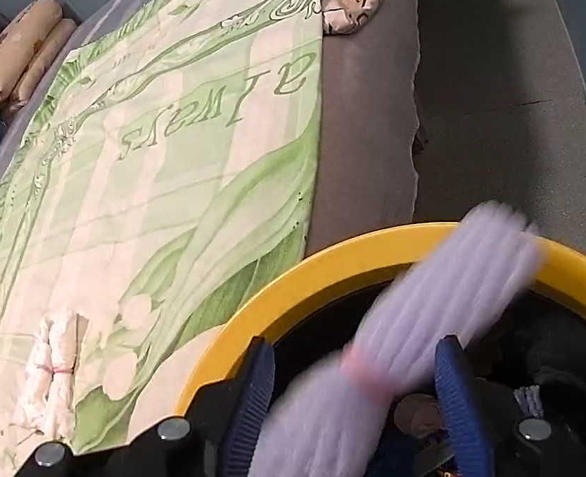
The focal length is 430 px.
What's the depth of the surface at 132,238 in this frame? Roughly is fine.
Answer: roughly 48 cm
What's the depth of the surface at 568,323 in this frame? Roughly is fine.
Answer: roughly 16 cm
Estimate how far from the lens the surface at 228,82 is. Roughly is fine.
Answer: roughly 52 cm
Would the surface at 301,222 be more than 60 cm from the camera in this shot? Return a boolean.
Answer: false
